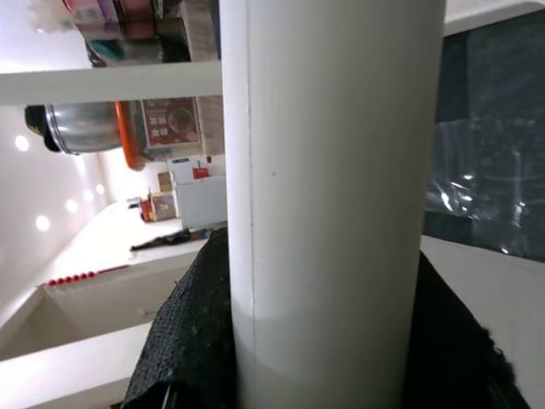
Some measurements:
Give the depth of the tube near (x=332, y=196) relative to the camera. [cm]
5.4 cm
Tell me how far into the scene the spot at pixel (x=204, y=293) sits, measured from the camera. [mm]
64 mm
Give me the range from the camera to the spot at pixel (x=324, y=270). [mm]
55 mm
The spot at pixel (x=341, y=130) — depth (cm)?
5.3 cm
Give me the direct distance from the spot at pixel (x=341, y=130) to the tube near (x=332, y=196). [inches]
0.4 in
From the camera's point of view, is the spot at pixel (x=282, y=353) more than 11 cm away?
No
